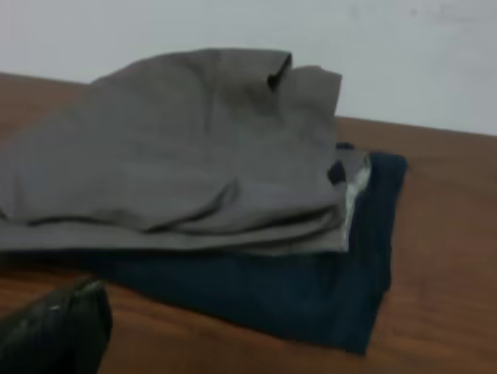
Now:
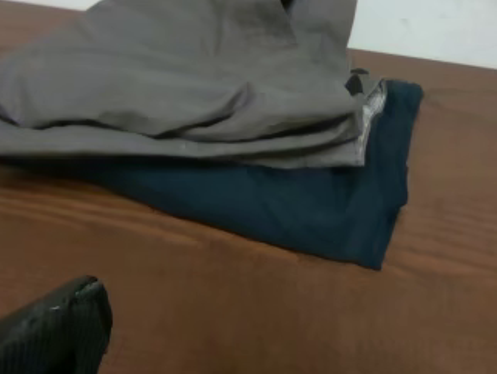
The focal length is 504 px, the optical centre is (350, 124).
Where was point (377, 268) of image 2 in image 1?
[362, 354]
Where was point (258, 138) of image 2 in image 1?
[244, 230]
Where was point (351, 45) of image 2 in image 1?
[337, 114]
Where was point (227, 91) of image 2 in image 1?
[215, 186]
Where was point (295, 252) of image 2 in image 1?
[282, 338]
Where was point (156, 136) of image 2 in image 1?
[146, 231]
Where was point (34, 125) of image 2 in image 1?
[27, 221]
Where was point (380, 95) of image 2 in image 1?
[365, 169]
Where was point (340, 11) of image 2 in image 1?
[325, 89]
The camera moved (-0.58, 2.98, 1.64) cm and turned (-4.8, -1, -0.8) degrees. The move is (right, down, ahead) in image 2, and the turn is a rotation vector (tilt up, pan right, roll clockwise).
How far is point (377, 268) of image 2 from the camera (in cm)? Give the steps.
Match in image 1: (362, 354)
Lens distortion: small
With the camera's turn undone = (362, 354) rotated by (4.8, 1, 0.8) degrees = (367, 305)
Parallax in y = 305 - 268 = 37 px
Pixels from centre = 305 - 124 = 181 px
Depth = (focal length * move down - pixels from centre * move ahead) / parallax = (504 * 2.98 - 181 * 1.64) / 37 = (1501.92 - 296.84) / 37 = 1205.08 / 37 = 32.6 cm
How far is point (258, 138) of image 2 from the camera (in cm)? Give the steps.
Match in image 1: (244, 230)
Lens distortion: small
With the camera's turn undone = (244, 230) rotated by (4.8, 1, 0.8) degrees = (253, 185)
Parallax in y = 185 - 138 = 47 px
Pixels from centre = 185 - 124 = 61 px
Depth = (focal length * move down - pixels from centre * move ahead) / parallax = (504 * 2.98 - 61 * 1.64) / 47 = (1501.92 - 100.04) / 47 = 1401.88 / 47 = 29.8 cm
